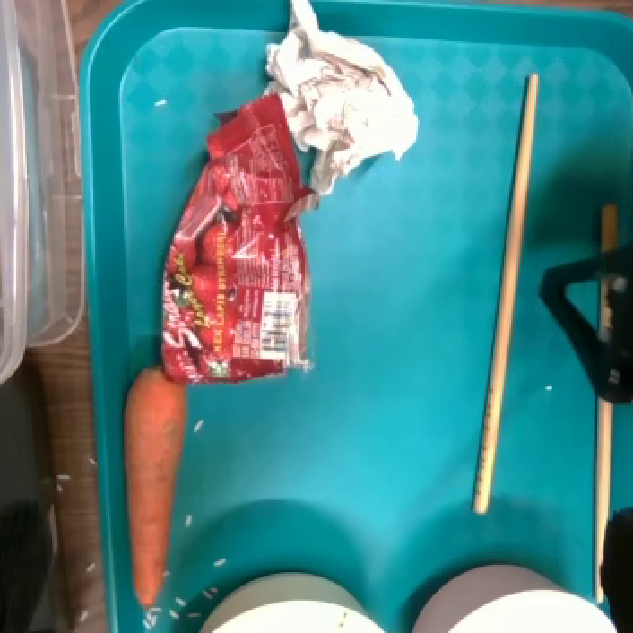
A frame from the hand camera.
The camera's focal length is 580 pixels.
Query: From the tips of the fingers, how far forward along the approach axis is the chopstick seen at (495,393)?
Result: About 207 mm.
Query: To center the gripper on the snack wrapper seen at (237,277), go left or right?
Result: Left.
Query: how far forward must the claw go to be level with the snack wrapper seen at (237,277)
Result: About 191 mm.
Query: On which side, left or right, of the fingers is the chopstick seen at (495,393)?
Result: Right.
Query: What lateral offset separates the carrot seen at (156,397) from the gripper's fingertips?
Result: Left: 81 mm.
